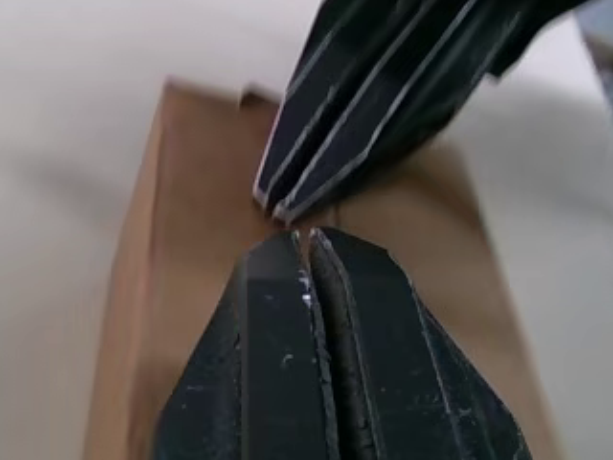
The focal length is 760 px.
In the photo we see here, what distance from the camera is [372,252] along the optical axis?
0.274 ft

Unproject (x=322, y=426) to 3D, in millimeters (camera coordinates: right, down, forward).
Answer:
(1, 16, 62)

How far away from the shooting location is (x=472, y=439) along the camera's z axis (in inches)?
2.51

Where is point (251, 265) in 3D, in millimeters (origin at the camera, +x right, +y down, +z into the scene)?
(-6, 4, 80)

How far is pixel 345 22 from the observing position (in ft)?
0.448

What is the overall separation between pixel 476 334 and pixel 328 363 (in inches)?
2.28

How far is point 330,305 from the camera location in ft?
0.246

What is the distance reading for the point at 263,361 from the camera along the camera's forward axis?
6.6cm

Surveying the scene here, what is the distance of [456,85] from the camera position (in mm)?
132

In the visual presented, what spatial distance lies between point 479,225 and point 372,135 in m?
0.027

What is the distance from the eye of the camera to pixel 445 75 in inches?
5.21

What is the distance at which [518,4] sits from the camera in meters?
0.142

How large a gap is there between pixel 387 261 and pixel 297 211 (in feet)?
0.148

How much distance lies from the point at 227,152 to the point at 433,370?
0.251 feet

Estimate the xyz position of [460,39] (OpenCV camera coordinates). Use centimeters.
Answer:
(2.7, -3.4, 13.6)

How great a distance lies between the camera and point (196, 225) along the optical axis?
0.397 feet
